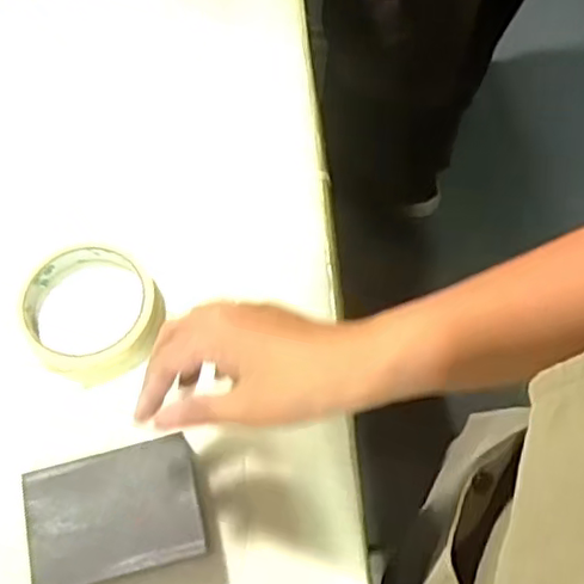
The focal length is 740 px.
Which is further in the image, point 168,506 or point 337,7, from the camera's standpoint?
point 337,7

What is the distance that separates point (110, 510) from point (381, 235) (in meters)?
1.007

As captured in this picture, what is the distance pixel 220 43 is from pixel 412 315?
38.4 centimetres

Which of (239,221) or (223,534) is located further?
(239,221)

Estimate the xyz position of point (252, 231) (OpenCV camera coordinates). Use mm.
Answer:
(-39, -61, 732)

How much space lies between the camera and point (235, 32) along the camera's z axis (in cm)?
63.5

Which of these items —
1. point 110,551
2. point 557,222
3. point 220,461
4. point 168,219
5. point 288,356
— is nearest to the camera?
point 288,356

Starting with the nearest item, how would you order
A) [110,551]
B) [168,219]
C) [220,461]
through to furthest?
[110,551], [220,461], [168,219]

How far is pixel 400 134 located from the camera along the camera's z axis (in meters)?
1.116

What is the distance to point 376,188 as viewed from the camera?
1.279 metres

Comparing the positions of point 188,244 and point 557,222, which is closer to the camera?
point 188,244

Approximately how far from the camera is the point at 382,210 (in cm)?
134.4

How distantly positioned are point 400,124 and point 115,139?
1.724ft

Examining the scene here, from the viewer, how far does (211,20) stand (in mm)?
629

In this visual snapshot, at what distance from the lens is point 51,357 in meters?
0.467

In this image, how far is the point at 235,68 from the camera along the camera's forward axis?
65.8cm

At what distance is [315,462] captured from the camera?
0.449 metres

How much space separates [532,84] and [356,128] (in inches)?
21.58

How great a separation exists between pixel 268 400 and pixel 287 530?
11.3cm

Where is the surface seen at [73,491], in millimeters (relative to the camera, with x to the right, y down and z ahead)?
(-125, 114, 420)

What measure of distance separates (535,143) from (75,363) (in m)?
1.167

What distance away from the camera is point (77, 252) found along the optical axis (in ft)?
1.656

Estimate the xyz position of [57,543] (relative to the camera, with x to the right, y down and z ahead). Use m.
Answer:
(-0.130, 0.140, 0.408)
